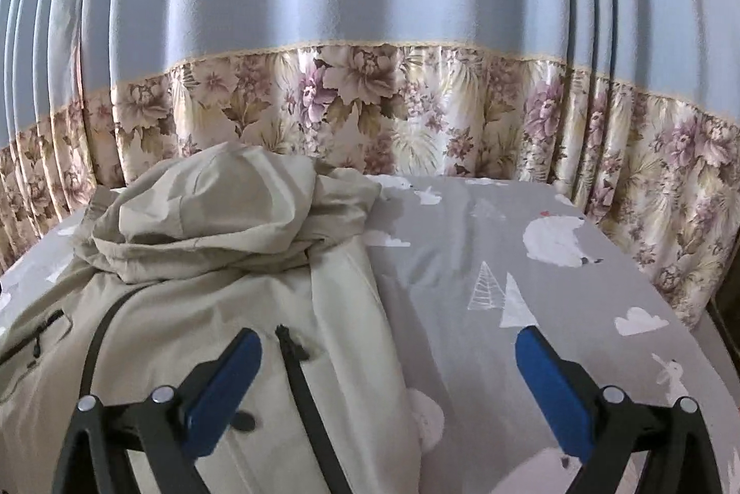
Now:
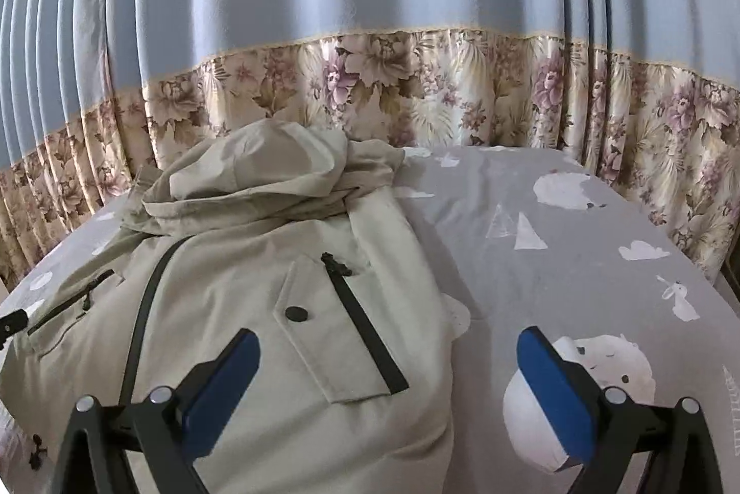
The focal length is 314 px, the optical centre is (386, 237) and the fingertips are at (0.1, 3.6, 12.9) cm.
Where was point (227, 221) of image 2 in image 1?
[176, 271]
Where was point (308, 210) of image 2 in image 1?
[266, 263]
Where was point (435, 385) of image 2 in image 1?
out of view
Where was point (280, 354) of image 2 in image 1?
[224, 475]
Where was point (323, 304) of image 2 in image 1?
[273, 401]
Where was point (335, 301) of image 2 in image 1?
[287, 398]
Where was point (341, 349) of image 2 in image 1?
[292, 470]
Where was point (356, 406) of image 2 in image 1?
out of view
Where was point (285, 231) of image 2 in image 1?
[236, 294]
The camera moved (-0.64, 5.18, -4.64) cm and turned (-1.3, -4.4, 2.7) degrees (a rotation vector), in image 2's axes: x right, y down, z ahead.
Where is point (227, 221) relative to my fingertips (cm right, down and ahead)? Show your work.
Match in image 1: (176, 271)
Lens distortion: too large to triangulate
Depth ≈ 30.8 cm
Right of the camera ≈ -17.1 cm
Down from the camera ≈ -1.7 cm
From the fingertips = (right, down, depth) − fingertips = (-17.1, -1.7, 30.8) − (0.1, 3.6, 12.9) = (-17.2, -5.3, 17.9) cm
If I closed now, would that point be between the fingertips? no
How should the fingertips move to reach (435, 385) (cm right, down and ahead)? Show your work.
Match in image 1: out of view, so can't triangulate
Depth ≈ 14.8 cm
Right of the camera ≈ 2.5 cm
Down from the camera ≈ 7.6 cm
From the fingertips = (right, down, depth) − fingertips = (2.5, 7.6, 14.8) − (0.1, 3.6, 12.9) = (2.4, 4.0, 1.9) cm
If I closed now, would that point be between the fingertips? no
